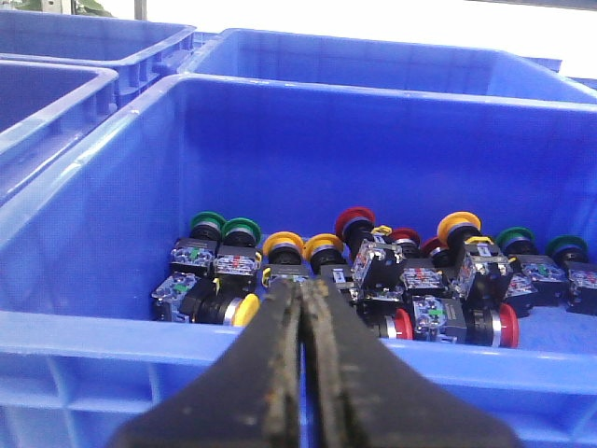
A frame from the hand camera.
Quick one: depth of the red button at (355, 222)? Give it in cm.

Roughly 41.3 cm.

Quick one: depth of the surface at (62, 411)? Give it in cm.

Roughly 15.5 cm.

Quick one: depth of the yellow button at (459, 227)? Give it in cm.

Roughly 41.7 cm.

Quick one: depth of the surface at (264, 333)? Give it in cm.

Roughly 8.4 cm.

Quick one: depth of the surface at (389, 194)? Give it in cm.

Roughly 45.6 cm.

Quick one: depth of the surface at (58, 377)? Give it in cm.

Roughly 14.6 cm.

